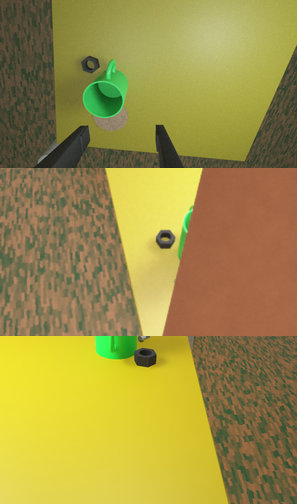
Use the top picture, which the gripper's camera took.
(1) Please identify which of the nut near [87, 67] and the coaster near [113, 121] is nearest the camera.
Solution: nut
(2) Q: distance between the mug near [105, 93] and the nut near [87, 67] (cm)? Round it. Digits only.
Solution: 9
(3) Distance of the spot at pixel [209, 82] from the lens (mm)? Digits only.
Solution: 427
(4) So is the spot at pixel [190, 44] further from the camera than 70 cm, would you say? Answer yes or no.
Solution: No
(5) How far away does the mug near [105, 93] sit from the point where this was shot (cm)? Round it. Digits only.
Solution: 42
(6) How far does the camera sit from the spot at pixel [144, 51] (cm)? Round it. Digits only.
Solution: 39
